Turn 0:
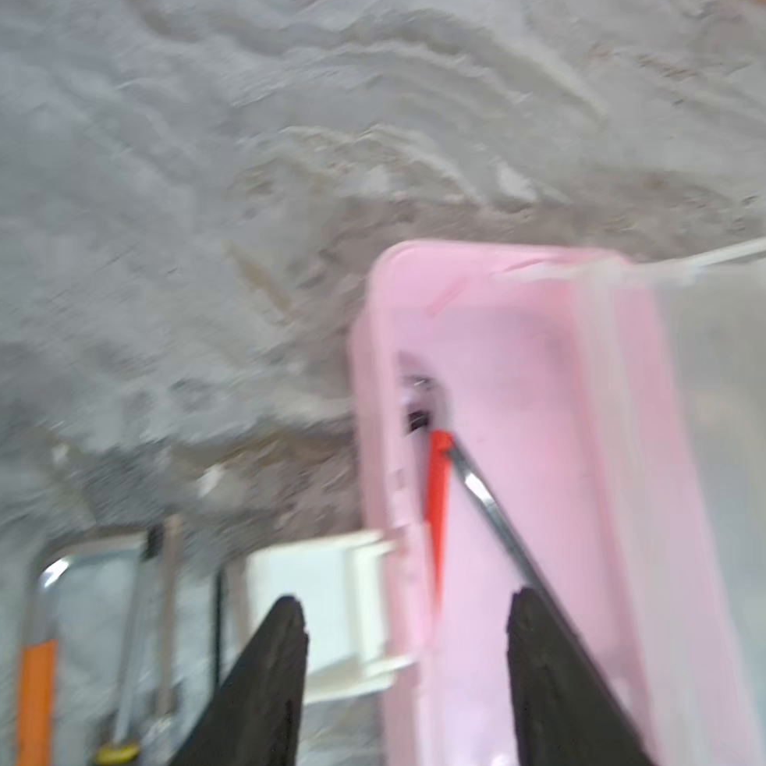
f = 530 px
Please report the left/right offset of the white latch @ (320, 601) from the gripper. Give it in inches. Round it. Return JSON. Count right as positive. {"right_in": -1}
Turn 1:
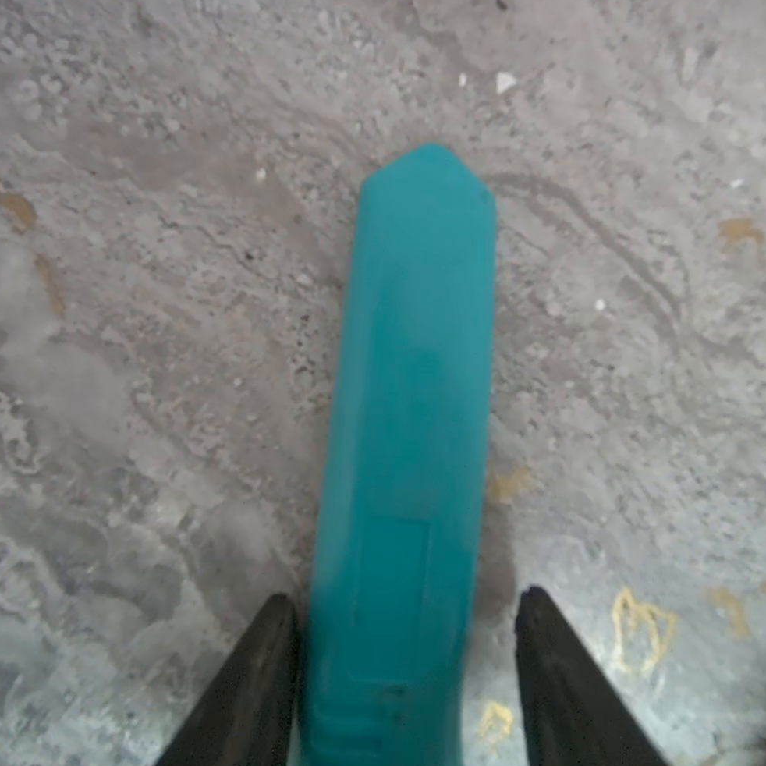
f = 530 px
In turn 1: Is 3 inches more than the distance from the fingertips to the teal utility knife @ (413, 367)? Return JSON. {"estimate": true}
